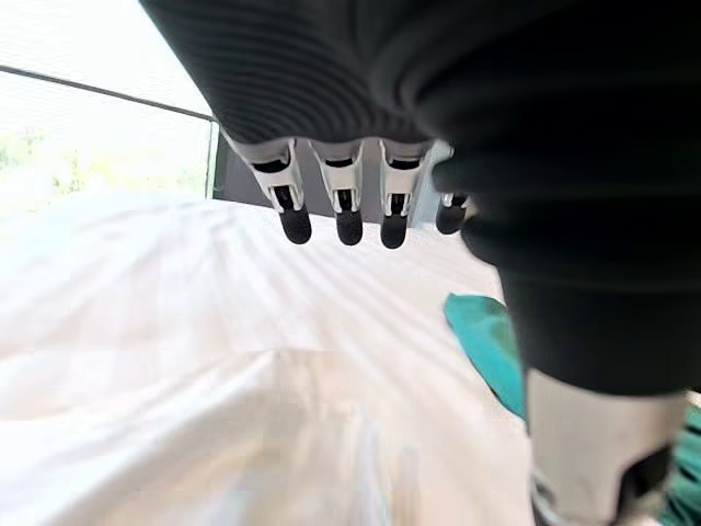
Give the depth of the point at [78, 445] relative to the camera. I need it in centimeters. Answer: Roughly 22.1 centimeters
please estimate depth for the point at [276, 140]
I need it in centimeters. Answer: Roughly 10.5 centimeters
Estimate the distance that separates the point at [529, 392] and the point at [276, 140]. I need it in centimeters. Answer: Roughly 9.8 centimeters
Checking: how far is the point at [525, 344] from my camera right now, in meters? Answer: Roughly 0.069 meters
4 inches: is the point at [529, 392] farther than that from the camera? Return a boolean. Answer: False
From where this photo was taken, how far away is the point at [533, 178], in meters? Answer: Roughly 0.052 meters
